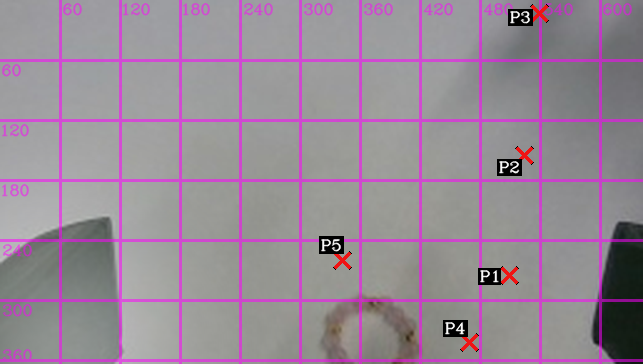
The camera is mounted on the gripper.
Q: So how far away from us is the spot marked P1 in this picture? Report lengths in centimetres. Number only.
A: 17.3
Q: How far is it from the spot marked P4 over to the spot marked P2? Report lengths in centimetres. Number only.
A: 7.8
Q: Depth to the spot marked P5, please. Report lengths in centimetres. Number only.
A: 16.8
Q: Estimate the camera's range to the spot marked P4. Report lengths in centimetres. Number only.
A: 15.8
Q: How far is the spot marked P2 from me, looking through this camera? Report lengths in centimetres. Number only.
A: 20.2
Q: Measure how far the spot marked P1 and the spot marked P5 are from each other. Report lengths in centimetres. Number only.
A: 5.4
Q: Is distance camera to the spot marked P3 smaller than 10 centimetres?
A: No.
